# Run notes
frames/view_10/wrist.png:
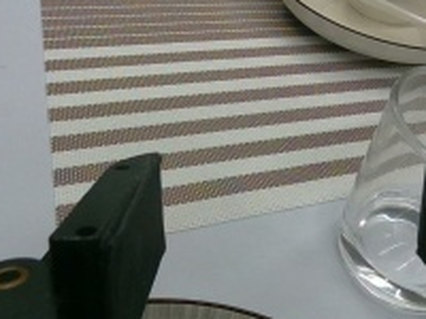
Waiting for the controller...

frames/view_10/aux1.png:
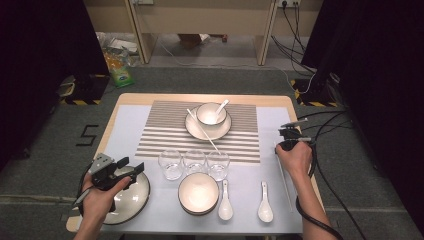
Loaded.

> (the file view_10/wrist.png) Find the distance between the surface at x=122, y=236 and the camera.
75 mm
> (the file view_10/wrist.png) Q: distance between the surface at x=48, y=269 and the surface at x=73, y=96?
214 mm
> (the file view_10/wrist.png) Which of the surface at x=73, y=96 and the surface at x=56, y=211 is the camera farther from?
the surface at x=73, y=96
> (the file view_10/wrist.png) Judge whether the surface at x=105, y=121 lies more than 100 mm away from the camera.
yep
